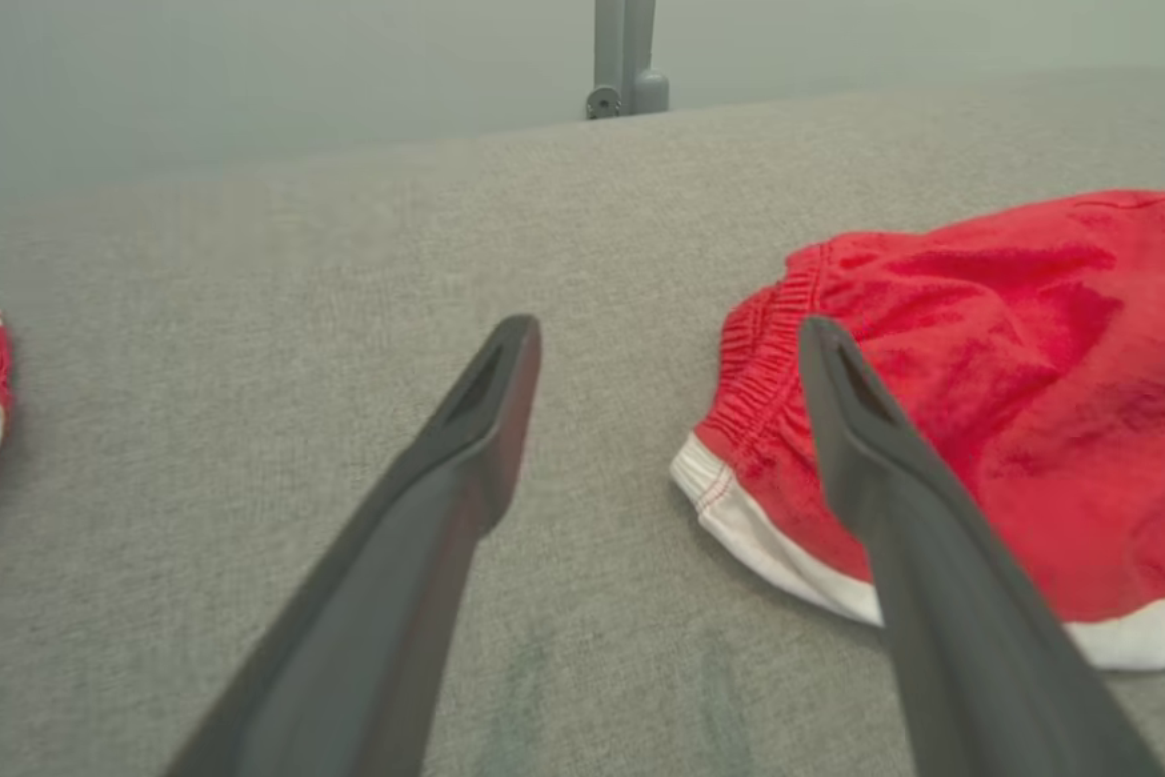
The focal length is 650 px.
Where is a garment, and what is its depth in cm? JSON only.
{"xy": [1108, 335], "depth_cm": 19.0}
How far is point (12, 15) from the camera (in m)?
0.461
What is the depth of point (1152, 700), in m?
0.176
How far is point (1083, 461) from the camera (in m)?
0.181
